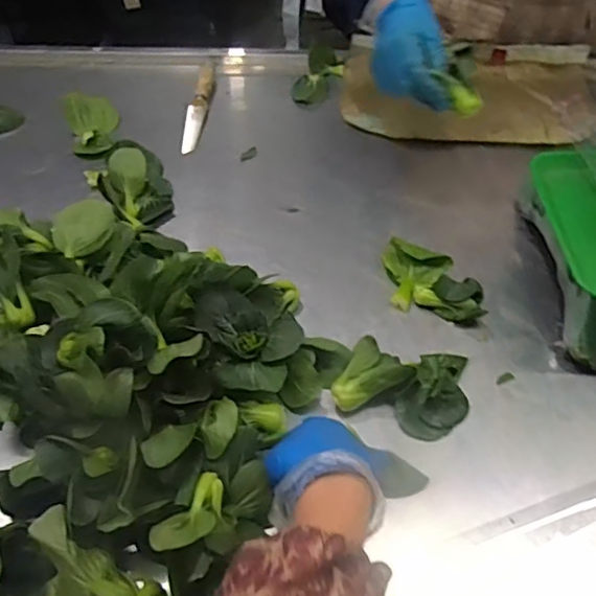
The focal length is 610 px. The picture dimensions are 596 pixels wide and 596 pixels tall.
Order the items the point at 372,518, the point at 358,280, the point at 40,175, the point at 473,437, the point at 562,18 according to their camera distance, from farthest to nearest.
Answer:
the point at 562,18 > the point at 40,175 > the point at 358,280 > the point at 473,437 > the point at 372,518

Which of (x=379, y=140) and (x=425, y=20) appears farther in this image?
(x=379, y=140)

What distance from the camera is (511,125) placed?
89.3 centimetres

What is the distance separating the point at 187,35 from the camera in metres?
2.33

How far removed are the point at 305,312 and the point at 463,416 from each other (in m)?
0.20

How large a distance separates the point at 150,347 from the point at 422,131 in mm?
562

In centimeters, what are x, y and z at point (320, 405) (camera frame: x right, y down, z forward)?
(2.3, 10.9, 61.9)

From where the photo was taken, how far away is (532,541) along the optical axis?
535 mm

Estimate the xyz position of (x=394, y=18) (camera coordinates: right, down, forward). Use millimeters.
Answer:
(119, -344, 746)

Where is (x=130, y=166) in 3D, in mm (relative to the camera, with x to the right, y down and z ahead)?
(-209, -163, 755)

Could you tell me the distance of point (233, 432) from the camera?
1.675 ft

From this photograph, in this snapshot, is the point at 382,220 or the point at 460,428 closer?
the point at 460,428

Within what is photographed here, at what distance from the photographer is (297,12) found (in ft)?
7.07

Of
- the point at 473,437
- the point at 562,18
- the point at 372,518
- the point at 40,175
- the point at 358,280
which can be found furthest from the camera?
the point at 562,18

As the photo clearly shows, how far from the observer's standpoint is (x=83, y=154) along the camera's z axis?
85.9 centimetres

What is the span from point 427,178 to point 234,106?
12.39 inches

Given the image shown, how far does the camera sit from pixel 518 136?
34.87 inches

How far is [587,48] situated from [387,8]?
40.8 cm

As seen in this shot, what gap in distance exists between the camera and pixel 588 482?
22.43 inches

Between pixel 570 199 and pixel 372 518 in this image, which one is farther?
pixel 570 199

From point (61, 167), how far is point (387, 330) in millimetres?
513

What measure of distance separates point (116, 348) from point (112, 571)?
0.583ft

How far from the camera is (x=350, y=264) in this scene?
74.2cm
